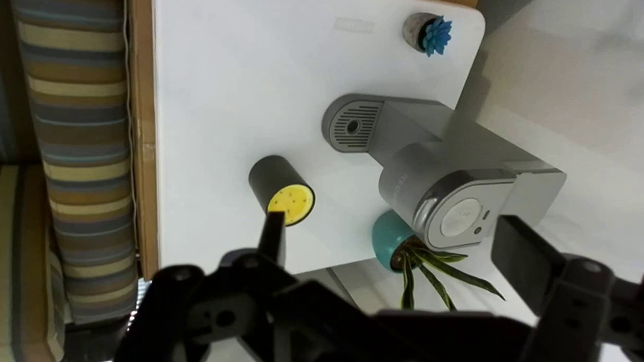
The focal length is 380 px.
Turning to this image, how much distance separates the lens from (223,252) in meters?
0.775

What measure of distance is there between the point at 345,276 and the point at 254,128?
117.9 centimetres

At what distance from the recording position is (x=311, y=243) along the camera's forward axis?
0.886m

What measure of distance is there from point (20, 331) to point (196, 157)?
0.374 meters

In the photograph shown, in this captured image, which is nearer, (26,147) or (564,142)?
(26,147)

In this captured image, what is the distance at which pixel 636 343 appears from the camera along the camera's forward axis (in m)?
0.113

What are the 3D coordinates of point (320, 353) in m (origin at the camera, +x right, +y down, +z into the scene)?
(0.000, 0.038, 0.084)

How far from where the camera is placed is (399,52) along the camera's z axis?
2.317 feet

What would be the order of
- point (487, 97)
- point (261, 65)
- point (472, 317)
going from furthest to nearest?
1. point (487, 97)
2. point (261, 65)
3. point (472, 317)

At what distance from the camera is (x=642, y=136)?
0.736m

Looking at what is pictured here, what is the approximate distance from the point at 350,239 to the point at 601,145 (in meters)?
0.570

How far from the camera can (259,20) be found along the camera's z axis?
1.851 ft

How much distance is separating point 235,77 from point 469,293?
37.49 inches

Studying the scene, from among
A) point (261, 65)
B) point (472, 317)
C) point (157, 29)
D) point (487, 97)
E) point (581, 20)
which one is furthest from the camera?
point (487, 97)

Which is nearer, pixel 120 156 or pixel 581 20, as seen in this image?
pixel 120 156

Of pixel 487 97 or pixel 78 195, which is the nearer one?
pixel 78 195

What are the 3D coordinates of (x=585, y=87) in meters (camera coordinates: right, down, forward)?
(0.552, -0.197, 0.812)

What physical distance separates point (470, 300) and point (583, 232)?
423mm

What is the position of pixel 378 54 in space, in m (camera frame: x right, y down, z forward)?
(0.101, -0.226, 0.688)

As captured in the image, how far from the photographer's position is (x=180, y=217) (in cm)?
68.2

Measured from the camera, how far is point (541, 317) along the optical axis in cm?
8.7

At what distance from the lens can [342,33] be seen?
2.078 feet

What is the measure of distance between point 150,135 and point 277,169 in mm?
207
